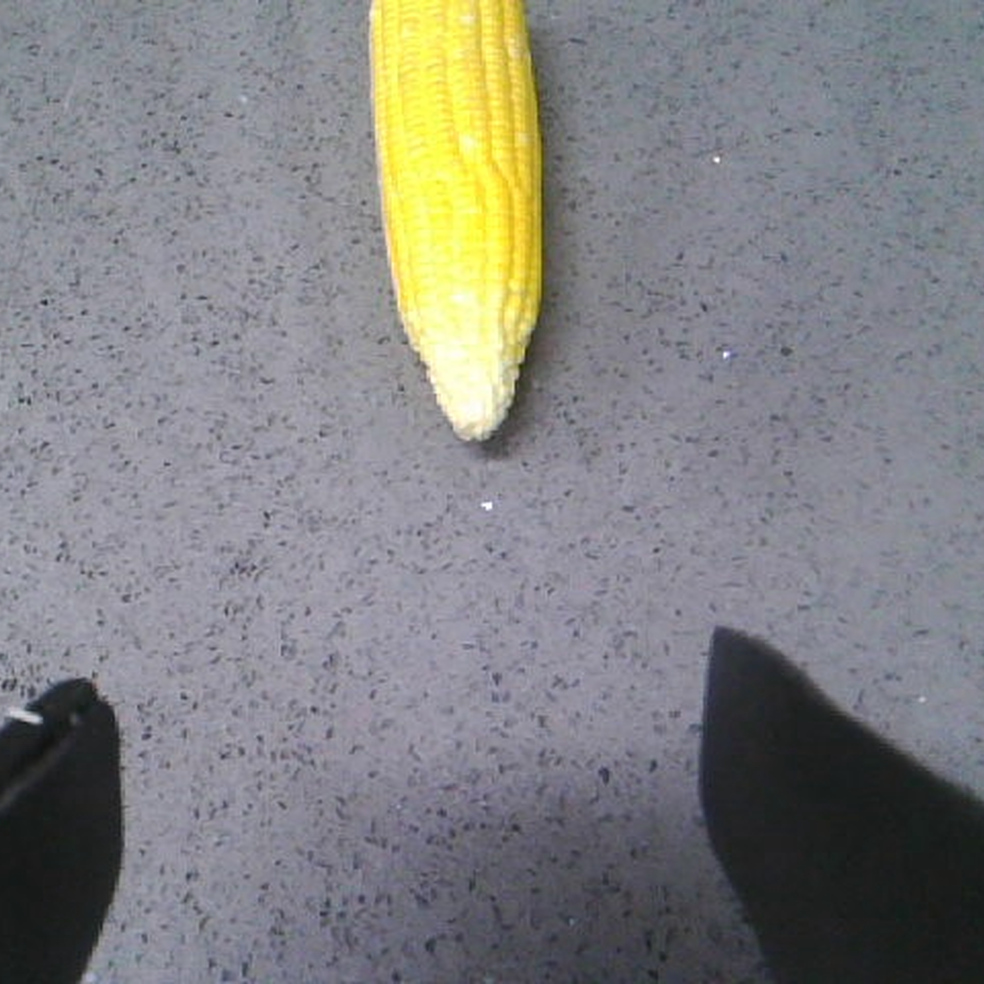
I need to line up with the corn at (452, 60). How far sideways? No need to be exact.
0.01 m right, roughly.

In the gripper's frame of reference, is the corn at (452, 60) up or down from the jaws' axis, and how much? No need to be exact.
Jog 0.08 m up.

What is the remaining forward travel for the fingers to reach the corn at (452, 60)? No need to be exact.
0.22 m from the fingertips.

